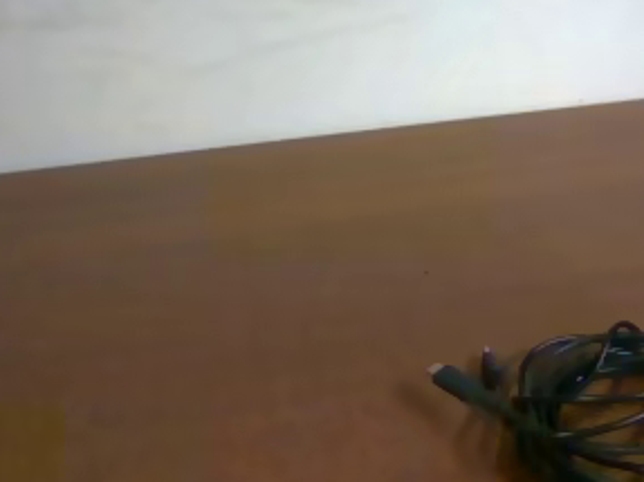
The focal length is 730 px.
| the spot at 483,39 farther than the spot at 135,267 by | 14.1 centimeters |
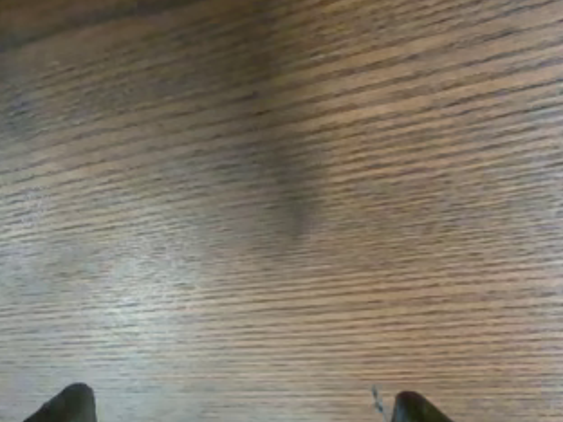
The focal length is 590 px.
| the spot at 316,251 farther than the spot at 428,38 by | 3.1 centimeters |
